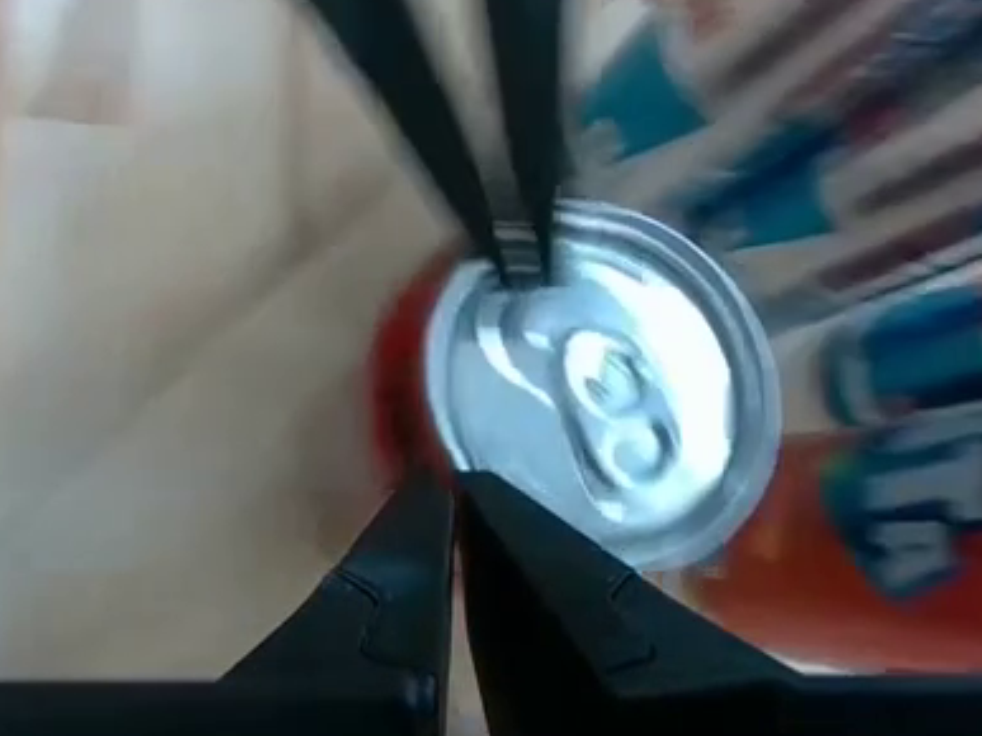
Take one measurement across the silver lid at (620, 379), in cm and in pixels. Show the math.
Physical size ~ 5.7 cm
Edge pixels: (448, 282), (772, 465)
Apparent size = sqrt((772 - 448)**2 + (465 - 282)**2) = 372 px
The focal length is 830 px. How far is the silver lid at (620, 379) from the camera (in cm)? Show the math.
Distance = focal length * physical size / apparent size = 830 * 5.7 / 372 = 12.7 cm
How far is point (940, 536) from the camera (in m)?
0.16
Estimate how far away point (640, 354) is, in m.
0.12
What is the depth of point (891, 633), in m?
0.18
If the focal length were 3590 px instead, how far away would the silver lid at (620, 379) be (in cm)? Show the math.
Distance = focal length * physical size / apparent size = 3590 * 5.7 / 372 = 55.0 cm
